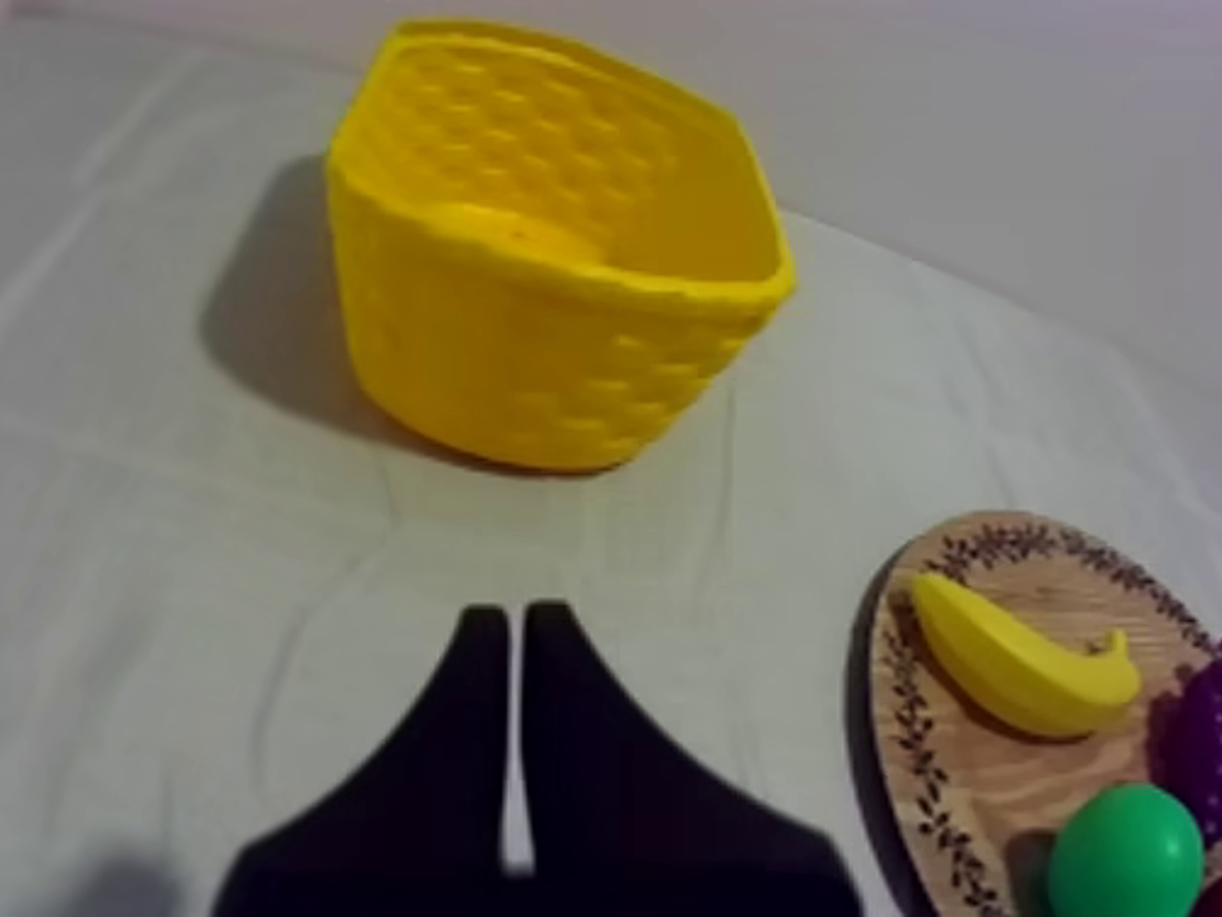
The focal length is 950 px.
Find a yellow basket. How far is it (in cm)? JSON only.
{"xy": [537, 367], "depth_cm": 34.7}
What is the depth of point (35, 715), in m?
0.264
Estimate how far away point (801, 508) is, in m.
0.446
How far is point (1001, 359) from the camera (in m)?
0.639
